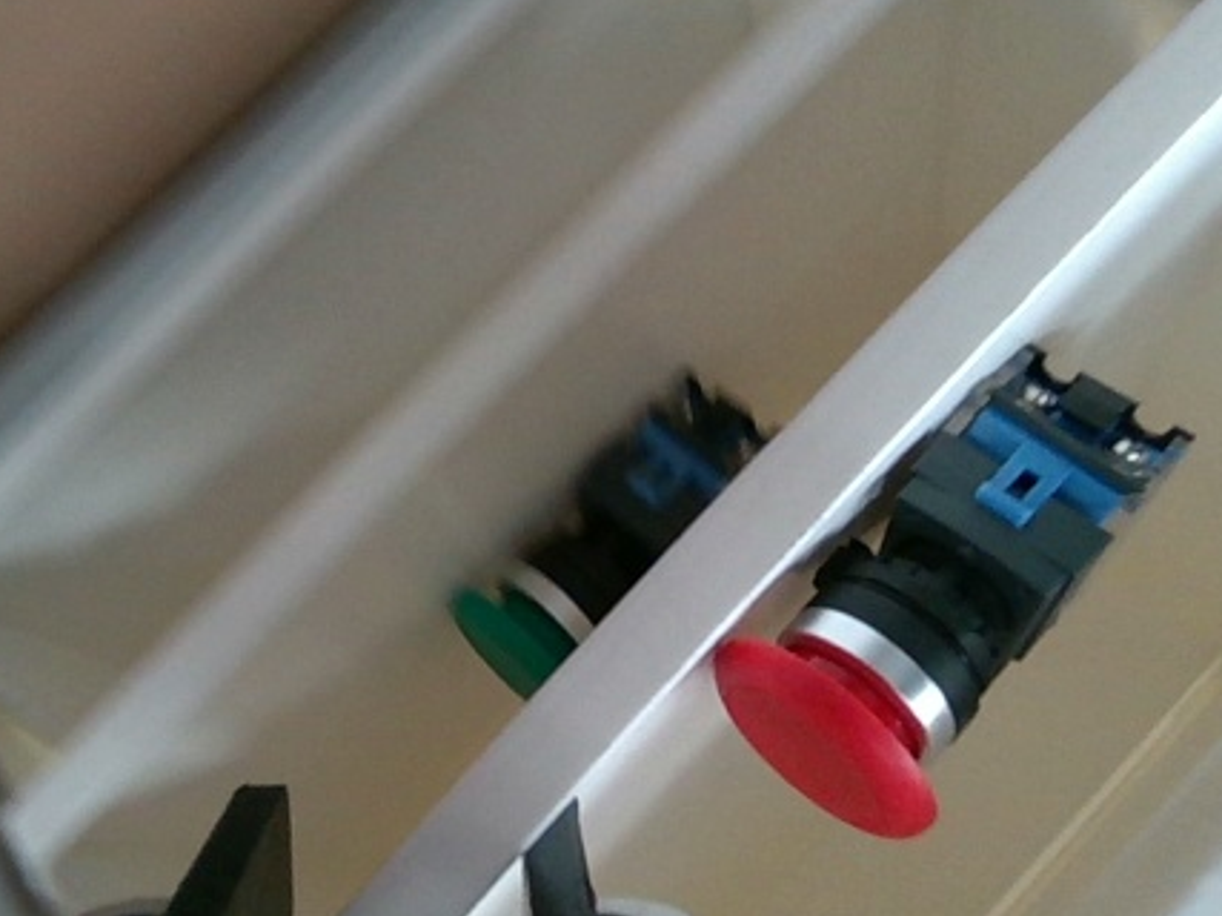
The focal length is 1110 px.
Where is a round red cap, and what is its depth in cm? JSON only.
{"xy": [811, 705], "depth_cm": 15.0}
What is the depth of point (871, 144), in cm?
23.1
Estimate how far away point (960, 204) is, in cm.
26.6
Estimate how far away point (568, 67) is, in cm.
24.5
